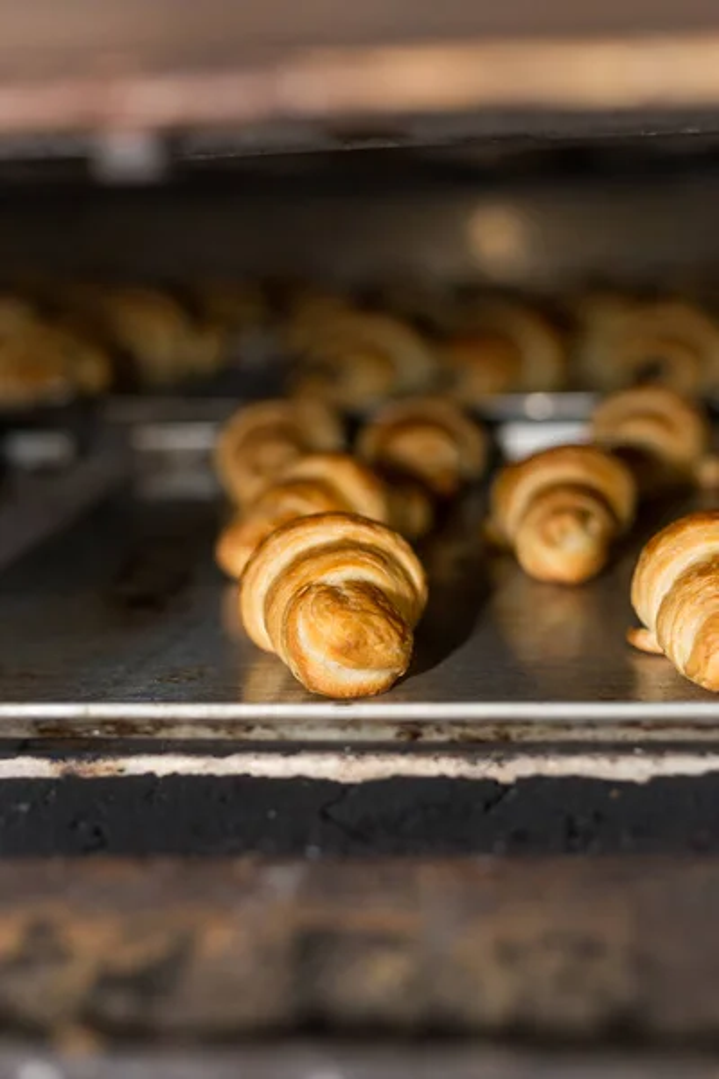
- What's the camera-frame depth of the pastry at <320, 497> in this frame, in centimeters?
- About 95.0 cm.
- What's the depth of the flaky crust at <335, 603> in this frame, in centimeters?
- About 81.3 cm.
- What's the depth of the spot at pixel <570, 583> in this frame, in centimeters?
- About 94.8 cm.
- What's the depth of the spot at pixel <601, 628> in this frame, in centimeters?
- About 89.6 cm.
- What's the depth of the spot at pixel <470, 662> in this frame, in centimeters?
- About 85.2 cm.
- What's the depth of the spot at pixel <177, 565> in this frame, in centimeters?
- About 100.2 cm.
